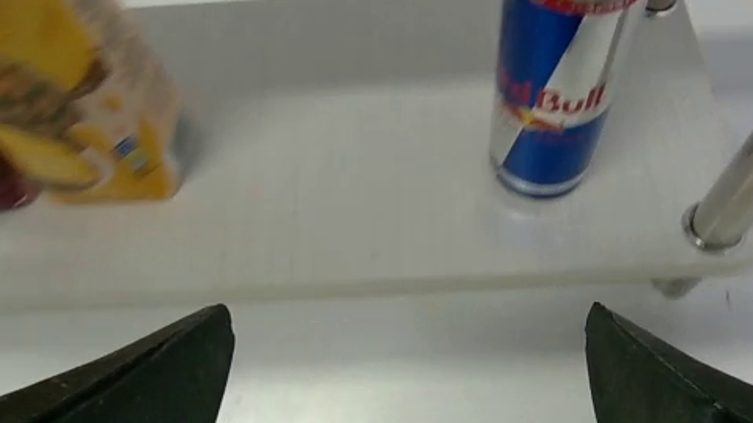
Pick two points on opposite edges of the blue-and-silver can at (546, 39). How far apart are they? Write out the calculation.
Real span ≈ 4.5 cm
Opposite edges: (500, 23), (614, 63)
Span in pixels = √((614 - 500)² + (63 - 23)²) = 121 px
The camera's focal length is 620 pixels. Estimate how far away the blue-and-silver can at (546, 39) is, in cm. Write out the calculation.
Depth = focal length · real span / span in pixels = 620 · 4.5 / 121 = 23.1 cm
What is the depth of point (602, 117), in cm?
26.8
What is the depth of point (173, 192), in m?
0.327
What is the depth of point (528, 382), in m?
0.342
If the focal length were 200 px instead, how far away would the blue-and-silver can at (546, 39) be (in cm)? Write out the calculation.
Depth = focal length · real span / span in pixels = 200 · 4.5 / 121 = 7.4 cm
